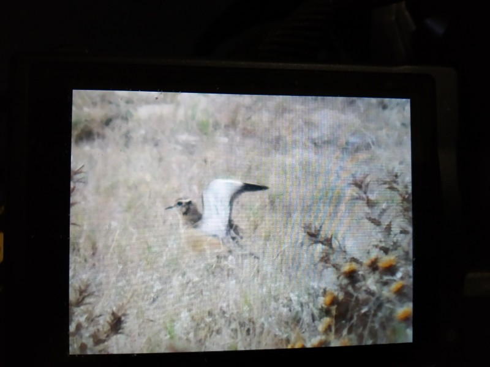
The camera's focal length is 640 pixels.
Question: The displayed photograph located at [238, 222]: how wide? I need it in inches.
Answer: 2.4 inches or so.

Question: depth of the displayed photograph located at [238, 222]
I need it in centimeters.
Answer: 11.5 centimeters or so.

